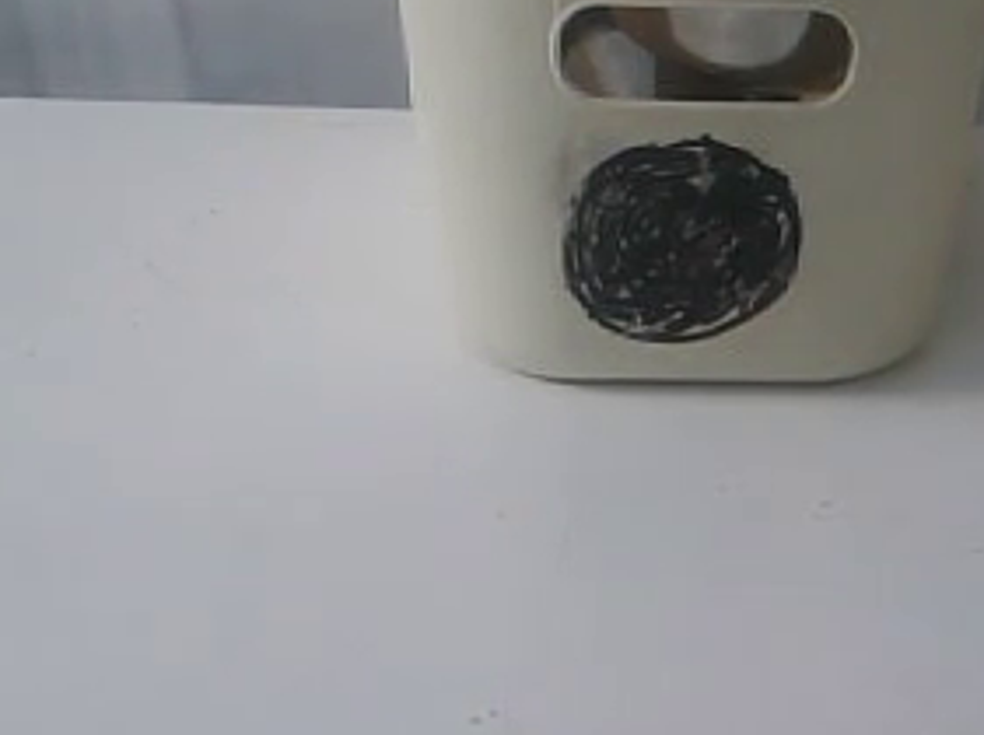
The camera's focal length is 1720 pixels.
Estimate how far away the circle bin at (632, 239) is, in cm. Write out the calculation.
Physical size ≈ 15.5 cm
Opposite edges: (411, 75), (982, 75)
Apparent size = 982 - 411 = 571 px
Distance = focal length · physical size / apparent size = 1720 · 15.5 / 571 = 46.7 cm
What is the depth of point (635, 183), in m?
0.469
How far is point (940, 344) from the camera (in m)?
0.547
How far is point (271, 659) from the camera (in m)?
0.405
